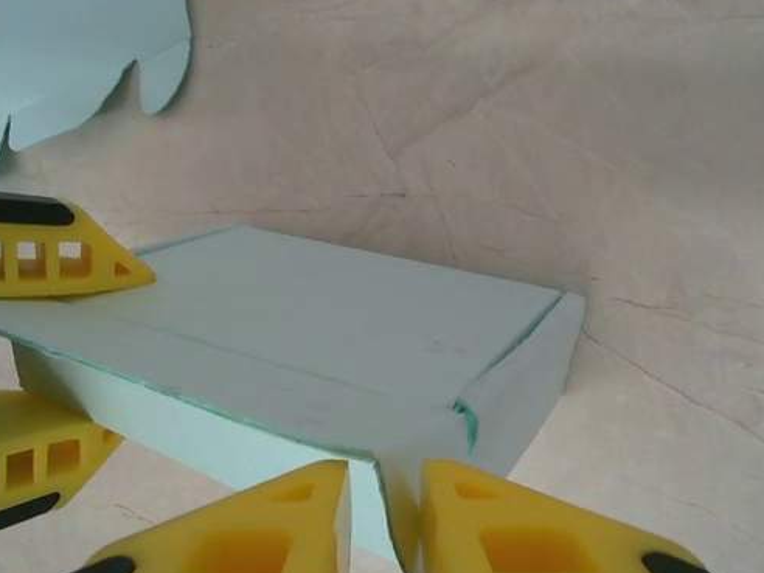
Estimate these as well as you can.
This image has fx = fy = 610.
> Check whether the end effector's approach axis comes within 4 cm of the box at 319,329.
yes
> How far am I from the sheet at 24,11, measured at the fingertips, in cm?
38.4 cm
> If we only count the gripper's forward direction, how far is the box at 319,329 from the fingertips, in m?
0.067 m
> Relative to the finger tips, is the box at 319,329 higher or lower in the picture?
higher
